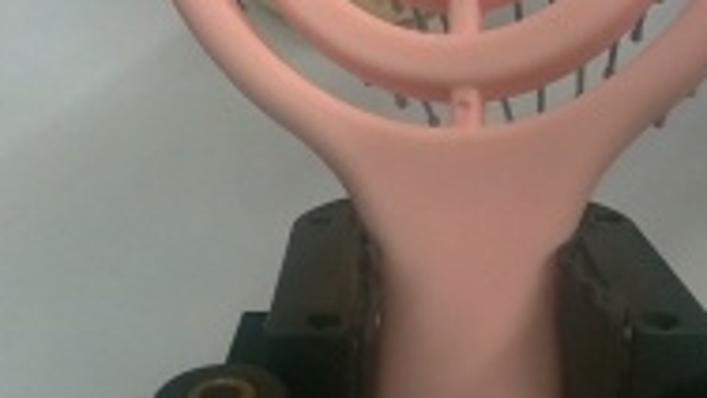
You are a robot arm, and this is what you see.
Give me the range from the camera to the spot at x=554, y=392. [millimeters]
That's 86 mm.
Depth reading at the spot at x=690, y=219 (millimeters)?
Estimated at 235 mm.
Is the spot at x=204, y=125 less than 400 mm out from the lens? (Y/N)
Y
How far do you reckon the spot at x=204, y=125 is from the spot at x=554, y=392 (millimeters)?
Looks like 200 mm.
